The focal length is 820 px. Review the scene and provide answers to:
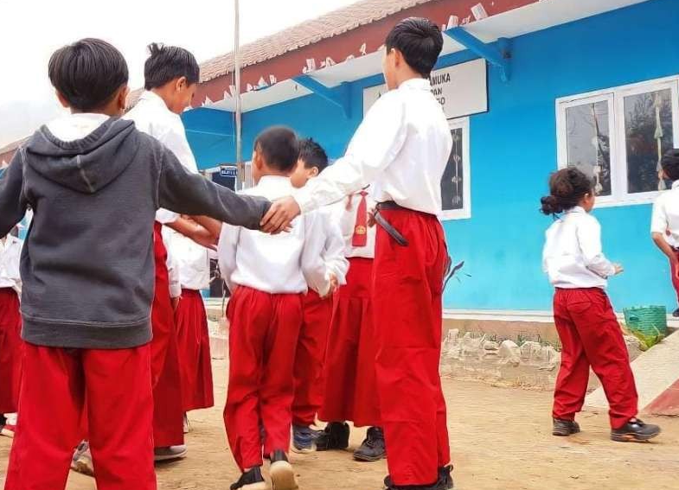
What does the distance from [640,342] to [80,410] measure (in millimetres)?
5198

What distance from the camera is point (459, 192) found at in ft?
31.8

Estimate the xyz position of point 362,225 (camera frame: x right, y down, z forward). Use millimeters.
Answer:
(132, -113, 4650)

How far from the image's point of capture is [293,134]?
380 cm

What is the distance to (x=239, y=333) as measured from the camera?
3.58 metres

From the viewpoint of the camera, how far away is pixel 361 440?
4965 millimetres

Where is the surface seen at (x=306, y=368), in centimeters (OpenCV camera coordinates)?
(-15, 59, 395)

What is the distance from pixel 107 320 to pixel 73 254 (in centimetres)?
20

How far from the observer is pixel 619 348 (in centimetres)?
476

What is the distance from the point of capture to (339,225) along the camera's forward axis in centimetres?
414

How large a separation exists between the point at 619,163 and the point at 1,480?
6202 mm

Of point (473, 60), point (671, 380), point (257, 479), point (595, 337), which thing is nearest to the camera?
point (257, 479)

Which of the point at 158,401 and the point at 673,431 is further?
the point at 673,431

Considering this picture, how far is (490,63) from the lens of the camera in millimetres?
9145

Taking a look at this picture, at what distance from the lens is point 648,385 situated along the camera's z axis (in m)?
5.86

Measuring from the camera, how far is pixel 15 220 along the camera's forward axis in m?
2.36

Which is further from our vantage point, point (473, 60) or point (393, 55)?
point (473, 60)

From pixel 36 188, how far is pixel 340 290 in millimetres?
2460

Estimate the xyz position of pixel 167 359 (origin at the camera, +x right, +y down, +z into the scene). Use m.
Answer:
(-0.77, 0.51, 3.78)

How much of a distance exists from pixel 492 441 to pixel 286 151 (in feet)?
6.95

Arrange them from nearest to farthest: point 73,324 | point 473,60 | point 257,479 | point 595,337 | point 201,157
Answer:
point 73,324 → point 257,479 → point 595,337 → point 473,60 → point 201,157

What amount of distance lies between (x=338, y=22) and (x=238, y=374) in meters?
8.47
